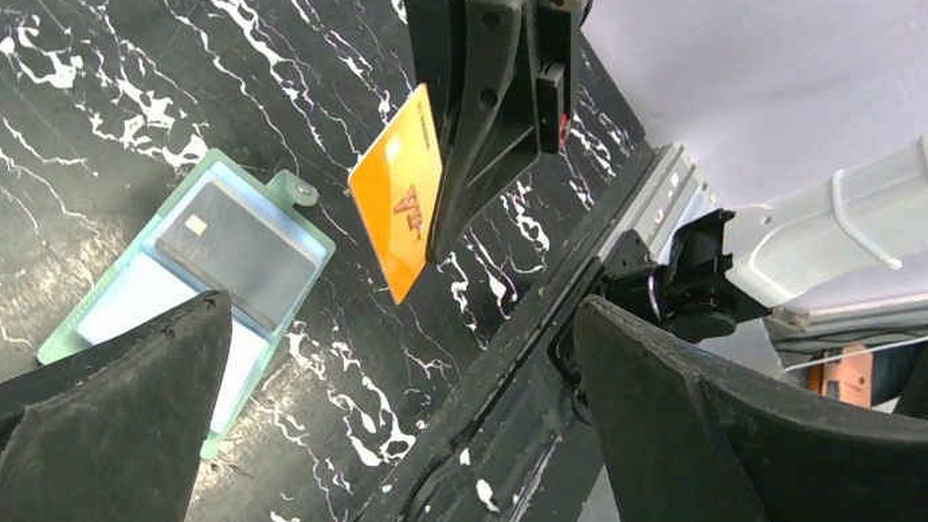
Which direction, left or right, would the yellow card at (394, 176) need to go to end up on the other side of the black VIP card at (220, 242) as seen by the camera?
left
Is the pixel column number of the black VIP card at (220, 242) lower than that of the image's centre column?
yes
If the yellow card at (394, 176) and the black VIP card at (220, 242) were towed in a line straight toward the camera, would the yellow card at (394, 176) be in front?
yes
Using a depth slice that isolates whichever of the black VIP card at (220, 242) and the yellow card at (394, 176) is nearer, would the slice exclude the yellow card at (394, 176)?
no
